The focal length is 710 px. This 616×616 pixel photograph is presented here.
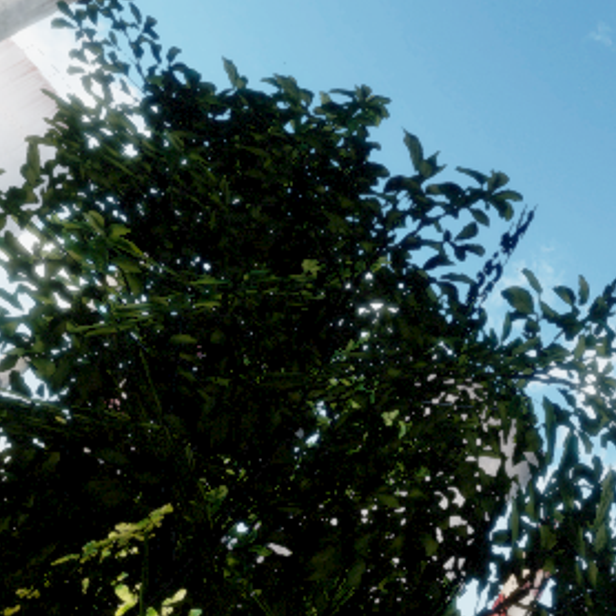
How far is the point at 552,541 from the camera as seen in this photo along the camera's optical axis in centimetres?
524

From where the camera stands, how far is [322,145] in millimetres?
3357

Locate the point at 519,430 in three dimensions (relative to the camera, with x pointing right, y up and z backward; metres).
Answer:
(1.07, -0.61, -3.44)

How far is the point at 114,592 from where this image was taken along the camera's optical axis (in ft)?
18.3

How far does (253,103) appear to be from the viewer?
436 cm

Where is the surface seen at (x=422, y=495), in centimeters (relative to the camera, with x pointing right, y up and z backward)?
(73, -113, -437)

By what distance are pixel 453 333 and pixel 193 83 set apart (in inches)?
160

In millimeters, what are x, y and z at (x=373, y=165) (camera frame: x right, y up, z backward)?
(335, 690, -3354)

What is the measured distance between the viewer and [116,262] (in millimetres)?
4907

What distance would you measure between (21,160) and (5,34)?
3811 centimetres

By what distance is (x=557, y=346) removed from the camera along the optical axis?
601 centimetres

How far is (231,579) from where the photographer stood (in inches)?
245

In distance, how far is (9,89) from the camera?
80.4 metres

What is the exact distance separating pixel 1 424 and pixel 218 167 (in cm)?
265

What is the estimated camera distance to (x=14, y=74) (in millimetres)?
80548
